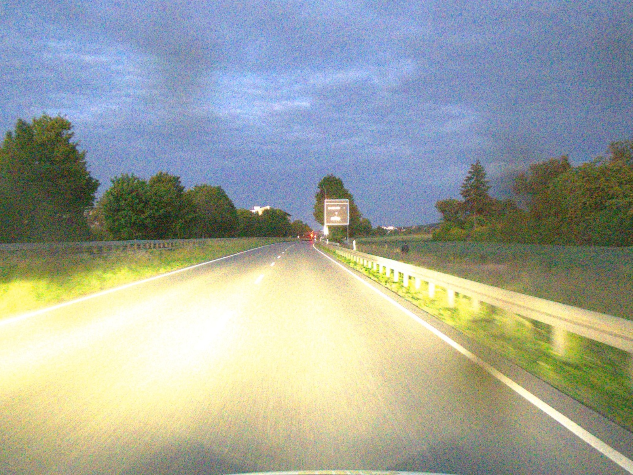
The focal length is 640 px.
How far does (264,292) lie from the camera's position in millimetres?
17156

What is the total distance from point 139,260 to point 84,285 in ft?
31.1

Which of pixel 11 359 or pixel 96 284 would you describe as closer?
pixel 11 359

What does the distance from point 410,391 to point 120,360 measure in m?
3.61

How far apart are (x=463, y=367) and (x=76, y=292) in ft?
35.2

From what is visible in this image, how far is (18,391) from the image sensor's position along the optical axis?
20.5ft

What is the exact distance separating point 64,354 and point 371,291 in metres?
10.7

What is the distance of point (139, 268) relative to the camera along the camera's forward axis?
77.4ft

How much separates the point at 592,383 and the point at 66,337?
23.2 ft

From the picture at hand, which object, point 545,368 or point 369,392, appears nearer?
point 369,392

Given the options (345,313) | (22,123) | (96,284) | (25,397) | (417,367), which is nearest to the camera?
(25,397)

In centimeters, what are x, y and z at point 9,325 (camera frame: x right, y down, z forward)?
(-494, 136, 1028)

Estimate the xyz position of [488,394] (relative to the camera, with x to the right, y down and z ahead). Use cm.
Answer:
(169, 147, 628)

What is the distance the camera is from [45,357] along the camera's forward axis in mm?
7855

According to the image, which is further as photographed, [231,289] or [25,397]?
[231,289]

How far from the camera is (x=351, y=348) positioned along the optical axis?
8692 mm

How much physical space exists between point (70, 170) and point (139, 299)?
41.4 m

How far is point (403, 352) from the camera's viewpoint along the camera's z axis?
848cm

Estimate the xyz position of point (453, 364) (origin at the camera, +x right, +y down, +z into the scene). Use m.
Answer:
(1.67, 1.47, 7.77)

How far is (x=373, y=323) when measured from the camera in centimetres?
1118

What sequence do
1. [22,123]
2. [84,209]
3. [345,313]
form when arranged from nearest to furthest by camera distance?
[345,313], [22,123], [84,209]

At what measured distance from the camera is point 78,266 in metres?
18.0

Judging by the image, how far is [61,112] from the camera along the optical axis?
174 ft
